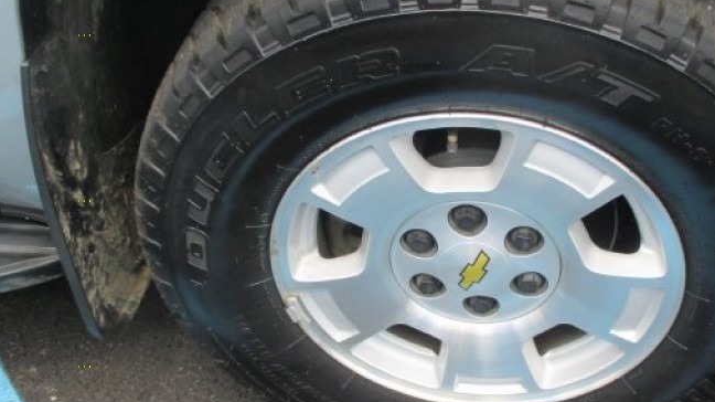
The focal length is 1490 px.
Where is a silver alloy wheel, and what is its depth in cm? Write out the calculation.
Pixel: (477, 258)
Edge pixels: (270, 235), (684, 286)
Span in the image = √((684 - 270)² + (286 - 235)²) = 417 px
Real span ≈ 45.8 cm
Distance = focal length · real span / span in the image = 1490 · 45.8 / 417 = 163.6 cm
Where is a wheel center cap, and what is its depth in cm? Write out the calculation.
Pixel: (475, 262)
Edge pixels: (391, 250), (558, 273)
Span in the image = √((558 - 391)² + (273 - 250)²) = 169 px
Real span ≈ 18.6 cm
Distance = focal length · real span / span in the image = 1490 · 18.6 / 169 = 164.0 cm
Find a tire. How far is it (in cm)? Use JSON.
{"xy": [498, 139], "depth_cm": 160.2}
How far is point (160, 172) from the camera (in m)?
1.571
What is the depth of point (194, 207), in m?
1.587
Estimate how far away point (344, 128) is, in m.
1.521
